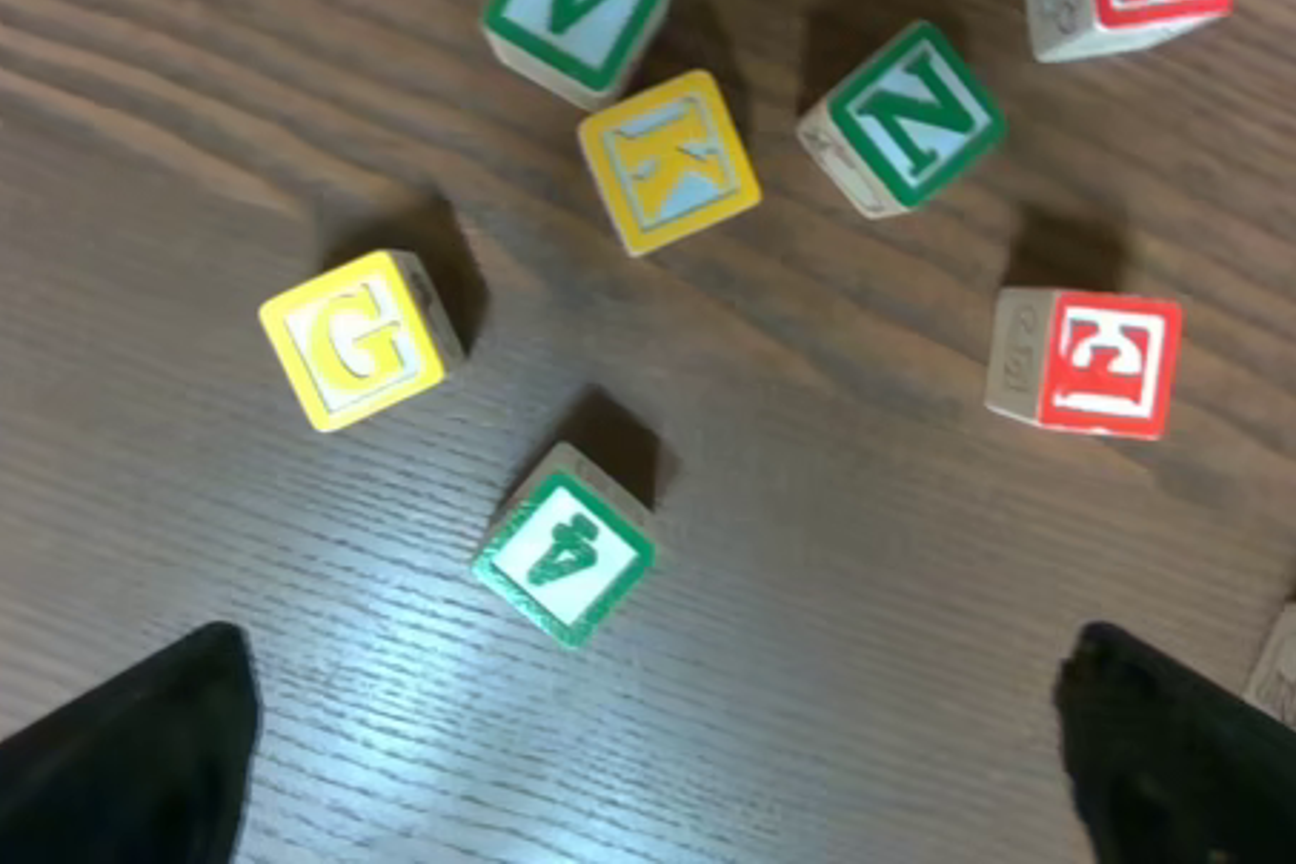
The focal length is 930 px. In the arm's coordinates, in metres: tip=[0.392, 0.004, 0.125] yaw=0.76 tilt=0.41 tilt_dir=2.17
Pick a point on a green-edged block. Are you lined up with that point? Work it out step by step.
Green-edged block: pixel (565, 562)
Spot straight below the gripper: (611, 471)
Error right in the image ≈ -0.010 m
Error up in the image ≈ -0.017 m
Image right, in the arm's axes = (cos(yaw), sin(yaw)) = (cos(0.76), sin(0.76)) = (0.725, 0.689)
Image up, in the arm's axes = (-sin(yaw), cos(yaw)) = (-0.689, 0.725)
Move = error right × image right + error up × image up = -0.010 × (0.725, 0.689) + (-0.017) × (-0.689, 0.725) = (0.004, -0.019) m
Target = tip + move = (0.392, 0.004) + (0.004, -0.019) = (0.396, -0.015) m
Length of the move = √(0.004² + (-0.019)²) = 0.019 m
Lined up (within 0.02 m)? 0.019 < 0.02, so yes
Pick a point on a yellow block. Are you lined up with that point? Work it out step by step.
Yellow block: pixel (659, 144)
Spot straight below the gripper: (611, 471)
Error right in the image ≈ 0.009 m
Error up in the image ≈ 0.072 m
Image right, in the arm's axes = (cos(yaw), sin(yaw)) = (cos(0.76), sin(0.76)) = (0.725, 0.689)
Image up, in the arm's axes = (-sin(yaw), cos(yaw)) = (-0.689, 0.725)
Move = error right × image right + error up × image up = 0.009 × (0.725, 0.689) + 0.072 × (-0.689, 0.725) = (-0.043, 0.058) m
Target = tip + move = (0.392, 0.004) + (-0.043, 0.058) = (0.349, 0.062) m
Length of the move = √((-0.043)² + 0.058²) = 0.072 m
Lined up (within 0.02 m)? 0.072 ≥ 0.02, so no
